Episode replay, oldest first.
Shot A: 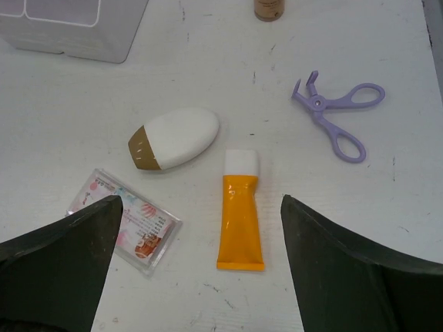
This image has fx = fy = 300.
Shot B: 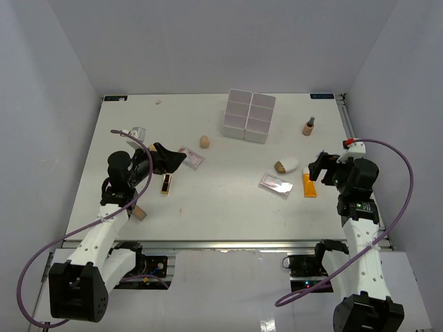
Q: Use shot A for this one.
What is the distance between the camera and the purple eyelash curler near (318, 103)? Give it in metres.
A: 0.313 meters.
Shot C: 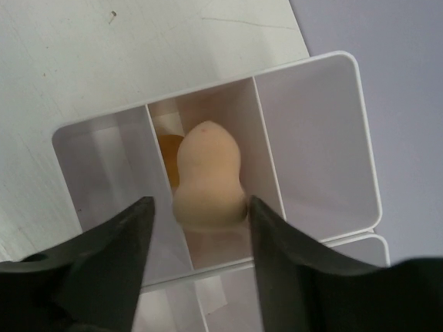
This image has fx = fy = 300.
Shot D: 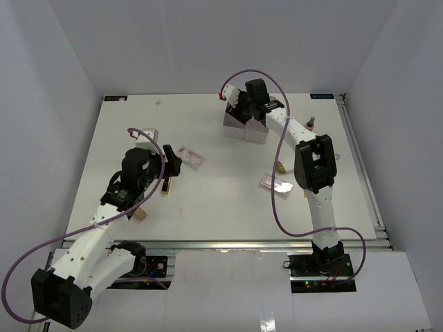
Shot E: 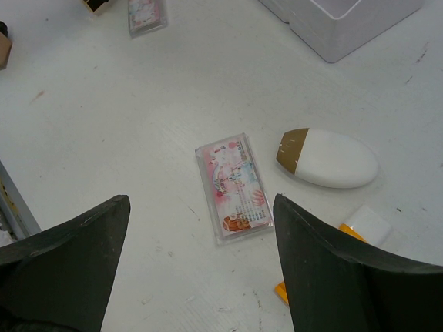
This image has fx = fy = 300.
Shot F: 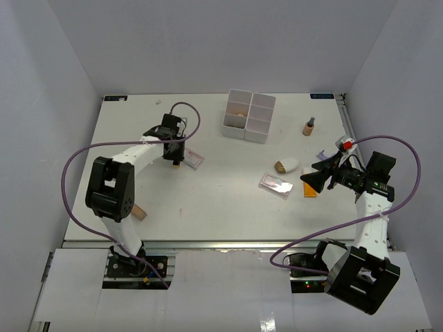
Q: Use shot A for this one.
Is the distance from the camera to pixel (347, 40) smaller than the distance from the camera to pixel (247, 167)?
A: No.
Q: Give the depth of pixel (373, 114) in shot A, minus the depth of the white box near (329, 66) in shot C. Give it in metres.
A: 0.155 meters.
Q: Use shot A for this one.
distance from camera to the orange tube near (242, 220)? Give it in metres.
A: 0.284 meters.
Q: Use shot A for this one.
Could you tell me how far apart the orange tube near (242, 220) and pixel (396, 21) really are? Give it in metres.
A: 0.280 meters.
